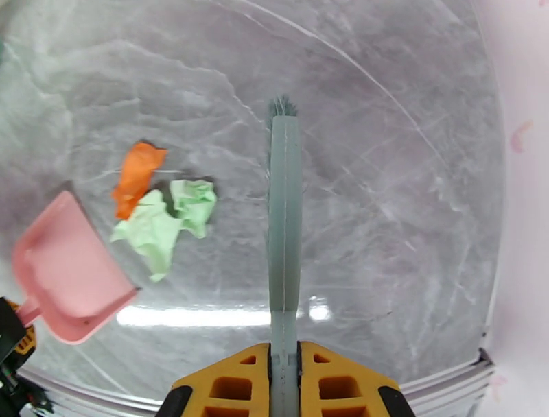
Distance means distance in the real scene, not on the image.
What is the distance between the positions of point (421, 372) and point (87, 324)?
433 millimetres

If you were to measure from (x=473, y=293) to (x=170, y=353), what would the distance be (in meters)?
0.387

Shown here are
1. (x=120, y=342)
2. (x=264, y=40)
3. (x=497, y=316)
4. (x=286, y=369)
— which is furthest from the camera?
(x=497, y=316)

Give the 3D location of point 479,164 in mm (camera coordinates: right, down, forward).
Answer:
(240, -54, 286)

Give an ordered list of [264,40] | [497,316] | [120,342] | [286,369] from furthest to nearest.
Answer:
[497,316] → [120,342] → [264,40] → [286,369]

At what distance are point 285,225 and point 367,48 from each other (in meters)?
0.269

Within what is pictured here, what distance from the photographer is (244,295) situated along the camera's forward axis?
0.285m

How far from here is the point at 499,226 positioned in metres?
0.297

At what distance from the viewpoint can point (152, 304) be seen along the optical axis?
281mm

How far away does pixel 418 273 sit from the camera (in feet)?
0.966

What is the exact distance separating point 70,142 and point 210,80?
0.588 feet

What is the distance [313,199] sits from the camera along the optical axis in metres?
0.278

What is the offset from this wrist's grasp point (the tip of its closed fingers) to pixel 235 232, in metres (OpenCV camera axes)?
(-0.047, -0.027, 0.188)

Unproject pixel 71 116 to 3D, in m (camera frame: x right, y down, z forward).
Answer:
(-0.245, -0.107, 0.251)

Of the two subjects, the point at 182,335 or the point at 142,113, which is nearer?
the point at 142,113

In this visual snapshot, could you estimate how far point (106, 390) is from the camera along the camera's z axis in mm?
292

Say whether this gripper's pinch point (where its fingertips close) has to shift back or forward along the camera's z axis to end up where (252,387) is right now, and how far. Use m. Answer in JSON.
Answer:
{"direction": "back", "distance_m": 0.025}

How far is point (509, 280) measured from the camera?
1.032 ft

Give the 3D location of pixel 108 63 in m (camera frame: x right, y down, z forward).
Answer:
(-0.196, -0.164, 0.248)

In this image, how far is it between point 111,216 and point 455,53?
17.59 inches

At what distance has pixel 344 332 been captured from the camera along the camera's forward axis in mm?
297

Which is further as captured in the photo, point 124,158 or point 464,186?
point 464,186

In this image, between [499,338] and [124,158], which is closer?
[124,158]

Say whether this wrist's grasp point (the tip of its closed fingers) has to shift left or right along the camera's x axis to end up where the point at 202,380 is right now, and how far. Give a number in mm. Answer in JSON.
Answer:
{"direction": "left", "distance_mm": 24}

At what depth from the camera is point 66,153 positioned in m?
0.256

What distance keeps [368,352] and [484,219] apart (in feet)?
0.719

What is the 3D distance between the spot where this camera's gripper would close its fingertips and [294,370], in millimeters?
18
